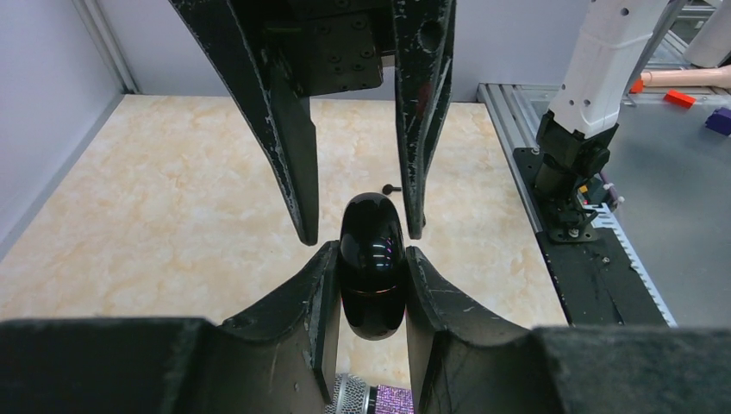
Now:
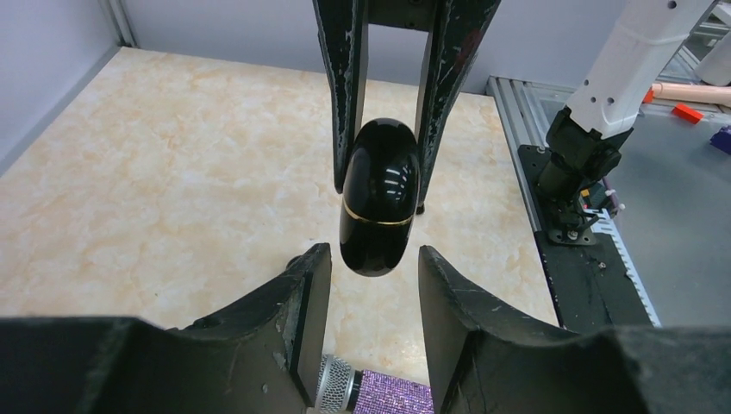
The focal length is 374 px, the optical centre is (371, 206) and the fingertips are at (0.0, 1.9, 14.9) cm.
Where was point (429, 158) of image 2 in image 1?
[415, 196]
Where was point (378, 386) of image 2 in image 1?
[393, 400]
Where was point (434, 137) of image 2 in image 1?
[415, 177]
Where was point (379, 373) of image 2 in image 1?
[394, 387]
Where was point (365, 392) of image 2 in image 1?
[380, 407]
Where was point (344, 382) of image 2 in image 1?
[360, 399]
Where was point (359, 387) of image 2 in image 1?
[374, 403]
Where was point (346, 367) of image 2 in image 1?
[361, 384]
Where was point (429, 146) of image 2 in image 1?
[412, 185]
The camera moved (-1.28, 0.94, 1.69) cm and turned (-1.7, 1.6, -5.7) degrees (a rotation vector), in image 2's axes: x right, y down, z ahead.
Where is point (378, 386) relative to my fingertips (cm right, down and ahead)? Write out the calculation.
Same point in image 1: (393, 400)
Lens distortion: small
Corrected for the turn = (393, 400) rotated by (1.7, -1.6, 5.7) degrees = (364, 387)
Parallax in x = 364 − 378 = -14 px
Pixels from centre = 364 − 371 = -7 px
Depth = (focal length × move right − pixels from centre × move ahead) / parallax = (374 × (-1.28) − (-7) × 1.69) / (-14) = (-478.72 − (-11.83)) / (-14) = -466.89 / (-14) = 33.3 cm
Right of the camera = (x − centre x) × depth / focal length = (378 − 371) × 33.3 / 374 = 0.6 cm
Down from the camera = (y − centre y) × depth / focal length = (386 − 206) × 33.3 / 374 = 16.0 cm
Offset = (right, down, depth) − fingertips = (0.6, 16.0, 33.3) − (0.0, 1.9, 14.9) = (0.6, 14.1, 18.4) cm
Between the fingers? no
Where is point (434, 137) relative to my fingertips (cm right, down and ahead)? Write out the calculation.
Same point in image 1: (415, 177)
Lens distortion: small
Corrected for the turn = (415, 177) rotated by (1.7, -1.6, 5.7) degrees = (408, 170)
Parallax in y = 170 − 137 = 33 px
Pixels from centre = 170 − 206 = -36 px
Depth = (focal length × move down − pixels from centre × move ahead) / parallax = (374 × 0.94 − (-36) × 1.69) / 33 = (351.56 − (-60.84)) / 33 = 412.4 / 33 = 12.5 cm
Right of the camera = (x − centre x) × depth / focal length = (434 − 371) × 12.5 / 374 = 2.1 cm
Down from the camera = (y − centre y) × depth / focal length = (137 − 206) × 12.5 / 374 = -2.3 cm
Offset = (right, down, depth) − fingertips = (2.1, -2.3, 12.5) − (0.0, 1.9, 14.9) = (2.1, -4.2, -2.4) cm
Between the fingers? no
